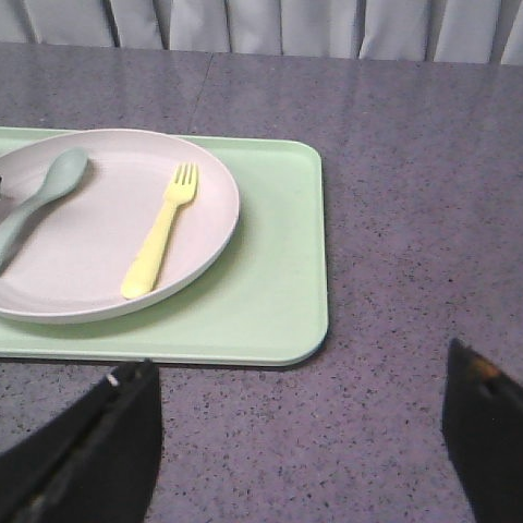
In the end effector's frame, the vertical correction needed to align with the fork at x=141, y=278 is 9 cm down.
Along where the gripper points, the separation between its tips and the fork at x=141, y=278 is 26 cm.
